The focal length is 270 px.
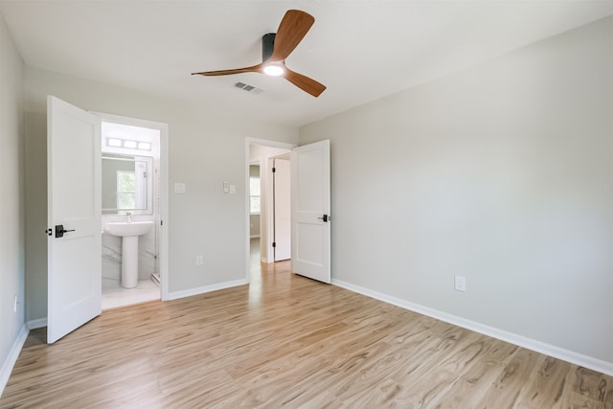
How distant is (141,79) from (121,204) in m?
2.09

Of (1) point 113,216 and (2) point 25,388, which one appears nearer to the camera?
(2) point 25,388

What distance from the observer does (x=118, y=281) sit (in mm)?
3799

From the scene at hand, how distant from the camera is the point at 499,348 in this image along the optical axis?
216cm

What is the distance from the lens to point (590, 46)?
74.8 inches

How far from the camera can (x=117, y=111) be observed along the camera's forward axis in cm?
287

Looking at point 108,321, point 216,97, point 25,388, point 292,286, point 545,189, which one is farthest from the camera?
point 292,286

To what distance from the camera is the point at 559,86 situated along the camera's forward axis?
79.4 inches

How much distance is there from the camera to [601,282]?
6.12ft

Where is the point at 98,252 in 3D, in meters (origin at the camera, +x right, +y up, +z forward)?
(-2.08, -0.48, 2.72)

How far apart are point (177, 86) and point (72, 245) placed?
5.97ft

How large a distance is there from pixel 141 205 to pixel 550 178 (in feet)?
15.9

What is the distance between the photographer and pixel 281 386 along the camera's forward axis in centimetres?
171

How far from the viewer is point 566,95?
6.54 ft

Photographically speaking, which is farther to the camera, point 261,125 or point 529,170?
point 261,125

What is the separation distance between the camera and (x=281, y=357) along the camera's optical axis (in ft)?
6.66

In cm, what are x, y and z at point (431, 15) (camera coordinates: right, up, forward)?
(82, 124, 180)

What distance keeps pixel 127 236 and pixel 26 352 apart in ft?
5.79

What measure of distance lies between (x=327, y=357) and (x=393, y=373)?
47 cm

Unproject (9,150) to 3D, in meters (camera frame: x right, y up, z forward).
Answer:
(-2.15, 0.39, 1.97)

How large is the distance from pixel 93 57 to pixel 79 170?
39.0 inches

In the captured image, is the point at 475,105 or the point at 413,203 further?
the point at 413,203

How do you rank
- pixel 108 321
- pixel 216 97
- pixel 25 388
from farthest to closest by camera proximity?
pixel 216 97 → pixel 108 321 → pixel 25 388
